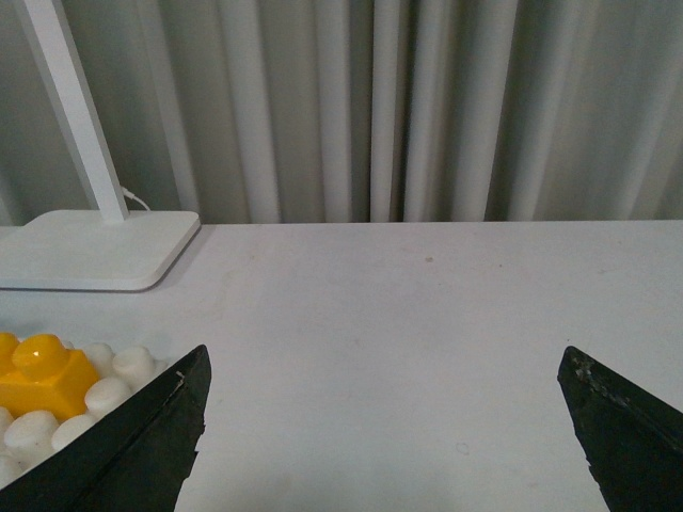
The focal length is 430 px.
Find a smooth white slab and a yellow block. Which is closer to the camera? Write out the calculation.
Smooth white slab: pixel (387, 354), depth ≈ 33.9 cm
Yellow block: pixel (44, 376), depth ≈ 25.3 cm
Comparison: 25.3 < 33.9
Closer to the camera: yellow block
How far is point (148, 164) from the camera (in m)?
0.57
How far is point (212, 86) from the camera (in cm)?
51.3
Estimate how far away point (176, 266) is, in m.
0.46
